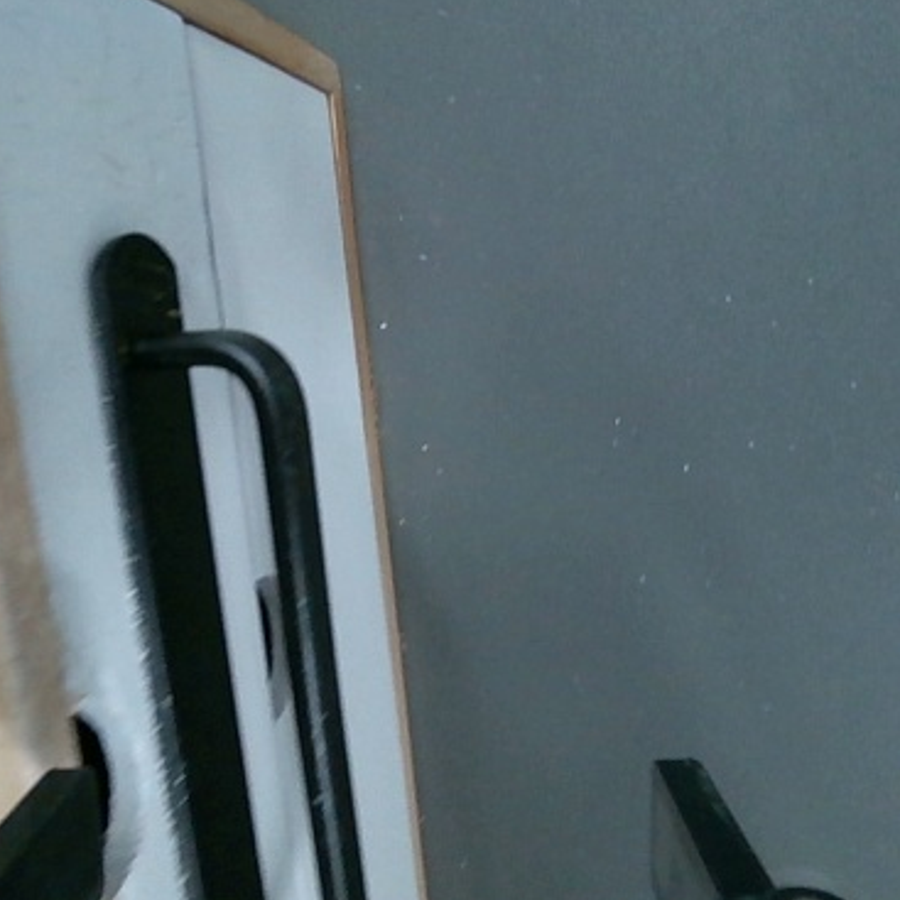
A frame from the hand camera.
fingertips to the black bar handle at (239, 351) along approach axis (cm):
3.5
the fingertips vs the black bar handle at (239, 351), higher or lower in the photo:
lower
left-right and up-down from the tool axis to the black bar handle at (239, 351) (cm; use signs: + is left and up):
3.0, 8.3
